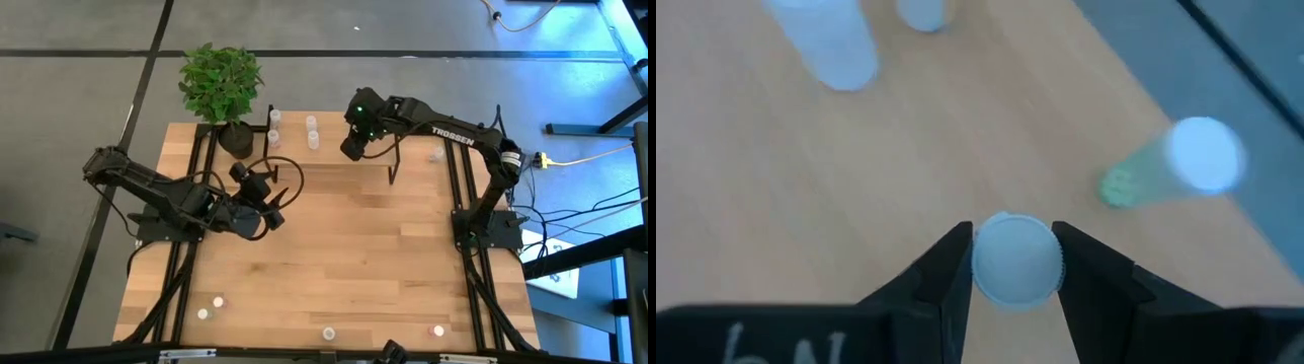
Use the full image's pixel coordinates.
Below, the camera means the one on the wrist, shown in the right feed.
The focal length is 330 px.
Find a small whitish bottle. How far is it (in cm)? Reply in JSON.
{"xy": [1016, 260], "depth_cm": 9.0}
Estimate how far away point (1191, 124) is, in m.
0.111
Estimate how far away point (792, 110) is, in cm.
16.6
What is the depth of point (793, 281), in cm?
14.9
